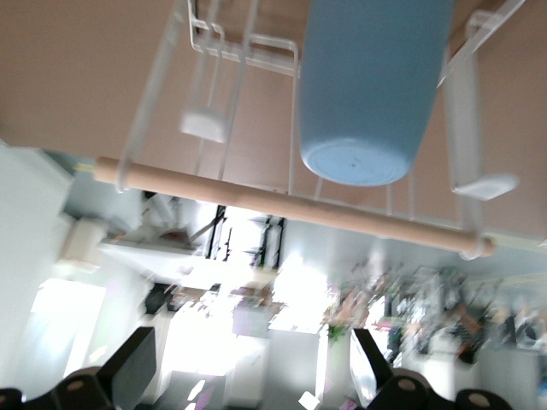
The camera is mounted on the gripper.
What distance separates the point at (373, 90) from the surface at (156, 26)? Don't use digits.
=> twenty-three centimetres
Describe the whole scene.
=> A blue rounded object and a white wire rack sit against a tan surface, with a light wooden rod running across the view. Behind them is a blurry, brightly lit room full of clutter. Two dark gripper fingers reach in from the bottom edge.
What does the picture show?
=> A tilted view shows a blue rounded object and a white wire rack near a wooden rod, with a bright, cluttered room behind and dark gripper fingers at the bottom.
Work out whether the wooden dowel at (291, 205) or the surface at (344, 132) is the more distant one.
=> the wooden dowel at (291, 205)
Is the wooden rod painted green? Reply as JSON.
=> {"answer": "no"}
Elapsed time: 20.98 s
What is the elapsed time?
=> The elapsed time is 20.98 s.
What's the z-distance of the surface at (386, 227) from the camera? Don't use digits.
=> twenty centimetres
